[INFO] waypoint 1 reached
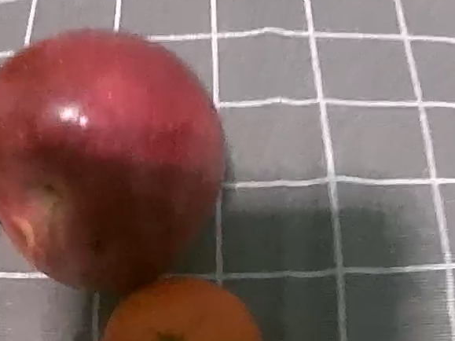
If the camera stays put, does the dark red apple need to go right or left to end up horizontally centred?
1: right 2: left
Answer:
1
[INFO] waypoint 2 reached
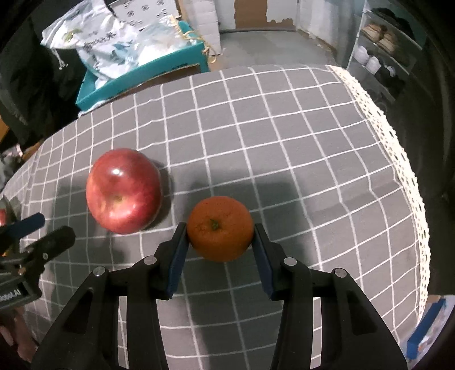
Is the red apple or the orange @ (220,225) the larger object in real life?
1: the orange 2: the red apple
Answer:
2
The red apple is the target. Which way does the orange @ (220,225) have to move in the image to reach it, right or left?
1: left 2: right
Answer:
1
